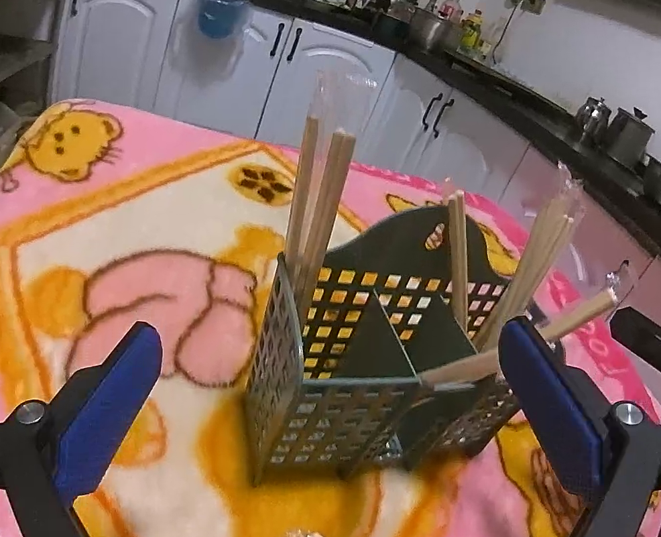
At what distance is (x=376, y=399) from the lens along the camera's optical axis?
192 millimetres

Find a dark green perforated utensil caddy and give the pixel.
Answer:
[358,379]

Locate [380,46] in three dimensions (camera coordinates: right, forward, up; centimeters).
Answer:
(18.8, 135.5, 80.8)

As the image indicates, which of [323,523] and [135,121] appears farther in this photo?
[135,121]

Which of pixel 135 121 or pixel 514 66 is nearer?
pixel 135 121

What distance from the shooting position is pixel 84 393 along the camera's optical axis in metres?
0.078

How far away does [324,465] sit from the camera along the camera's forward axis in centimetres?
23.8

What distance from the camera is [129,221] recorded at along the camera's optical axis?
1.176 feet

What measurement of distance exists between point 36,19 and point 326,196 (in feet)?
5.012

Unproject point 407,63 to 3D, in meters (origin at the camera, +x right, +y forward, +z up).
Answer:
(0.279, 1.315, 0.717)

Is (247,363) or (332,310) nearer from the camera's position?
(332,310)

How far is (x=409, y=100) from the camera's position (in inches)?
50.71

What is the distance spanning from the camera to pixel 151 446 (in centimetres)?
21.7

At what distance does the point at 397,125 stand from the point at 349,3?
79.4cm

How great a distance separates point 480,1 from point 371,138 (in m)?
1.079

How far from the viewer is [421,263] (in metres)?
0.242

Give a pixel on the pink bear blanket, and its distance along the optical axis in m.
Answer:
[90,224], 0.334 m

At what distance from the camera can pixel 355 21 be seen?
1368 mm

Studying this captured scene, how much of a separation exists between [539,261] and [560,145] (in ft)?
1.900
